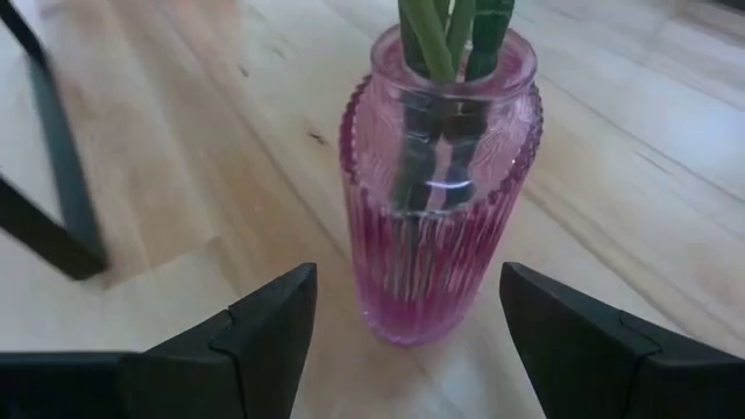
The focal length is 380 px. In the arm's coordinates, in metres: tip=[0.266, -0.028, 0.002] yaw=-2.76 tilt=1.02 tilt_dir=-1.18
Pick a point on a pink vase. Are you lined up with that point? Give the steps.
Pink vase: at (442, 185)
Spot straight below the gripper: (410, 275)
Error right in the image ≈ 0.003 m
Error up in the image ≈ -0.003 m
Image right, in the arm's axes = (cos(yaw), sin(yaw)) = (cos(-2.76), sin(-2.76)) = (-0.928, -0.372)
Image up, in the arm's axes = (-sin(yaw), cos(yaw)) = (0.372, -0.928)
Move = error right × image right + error up × image up = 0.003 × (-0.928, -0.372) + (-0.003) × (0.372, -0.928) = (-0.004, 0.002) m
Goal = tip + move = (0.266, -0.028) + (-0.004, 0.002) = (0.262, -0.026) m
Length of the move = √((-0.004)² + 0.002²) = 0.004 m
Lined up (within 0.02 m)? 0.004 < 0.02, so yes
